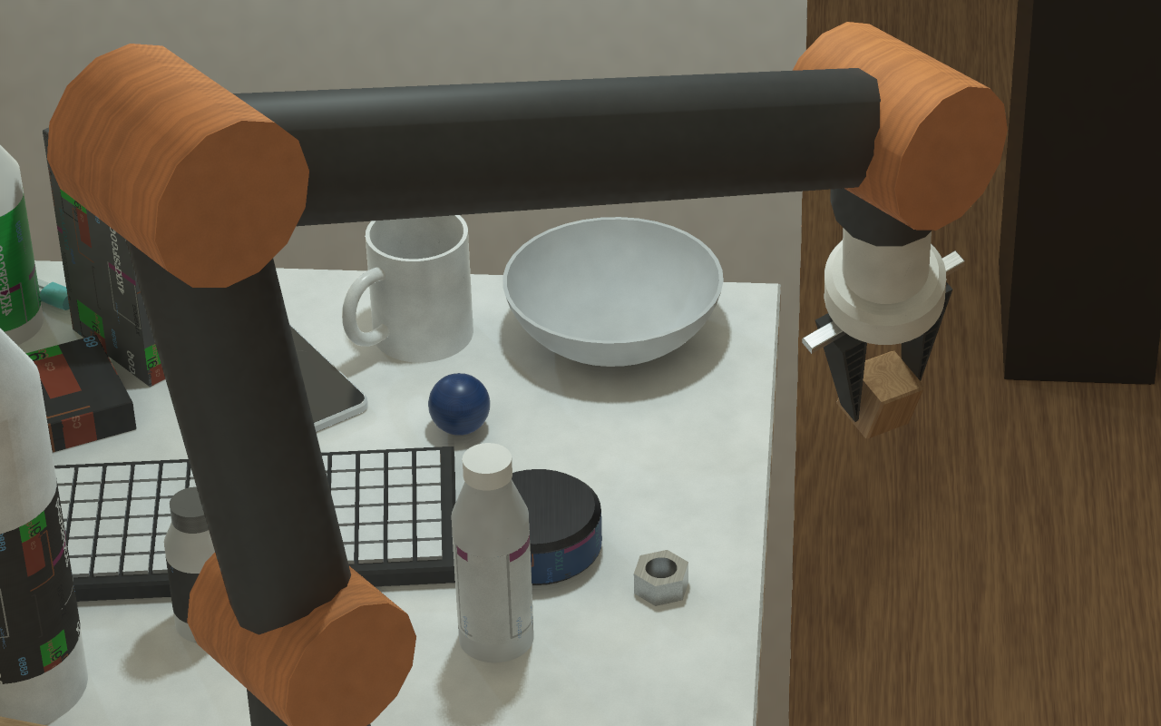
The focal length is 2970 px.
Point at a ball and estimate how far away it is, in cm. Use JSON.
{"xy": [459, 404], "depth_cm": 202.6}
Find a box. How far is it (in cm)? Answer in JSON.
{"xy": [82, 394], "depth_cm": 206.1}
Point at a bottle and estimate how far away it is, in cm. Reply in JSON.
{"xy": [492, 558], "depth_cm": 181.6}
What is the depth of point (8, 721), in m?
1.762
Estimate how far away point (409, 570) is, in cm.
192.0
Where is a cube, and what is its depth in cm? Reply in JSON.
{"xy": [886, 395], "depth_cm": 186.3}
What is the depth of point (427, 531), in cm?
194.5
